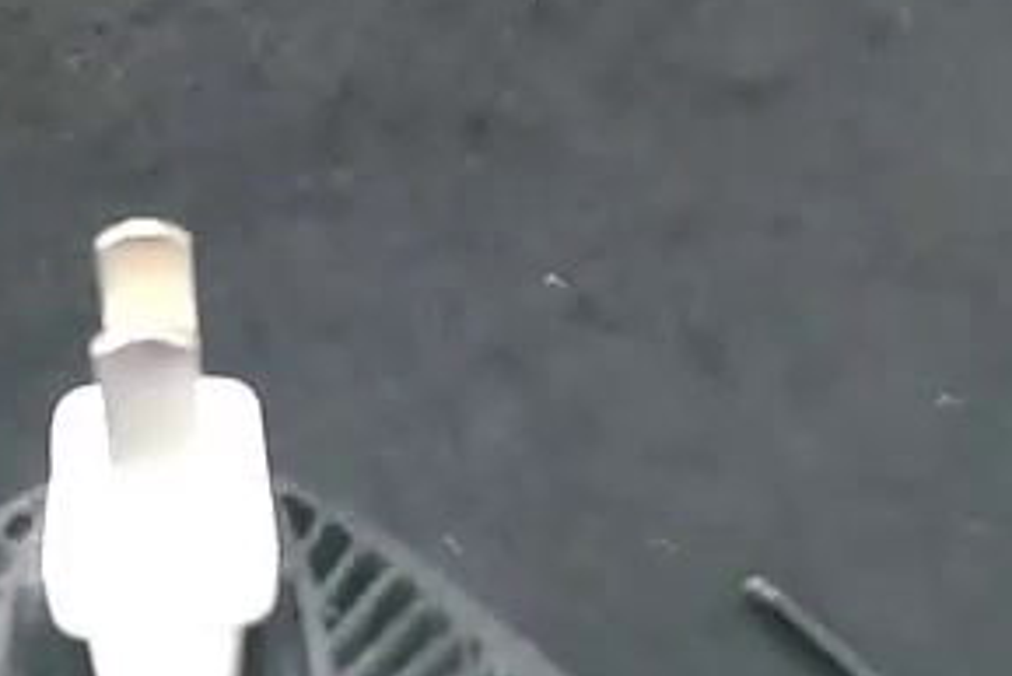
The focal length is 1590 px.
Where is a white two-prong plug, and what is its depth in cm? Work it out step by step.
Position in the image: (145, 499)
Edge pixels: (42, 574), (277, 541)
Span in pixels = √((277 - 42)² + (574 - 541)²) = 237 px
Actual span ≈ 1.7 cm
Distance = focal length × actual span / span in pixels = 1590 × 1.7 / 237 = 11.4 cm
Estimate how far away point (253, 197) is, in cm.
22.5
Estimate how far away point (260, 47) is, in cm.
23.0
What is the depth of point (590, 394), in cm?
22.3
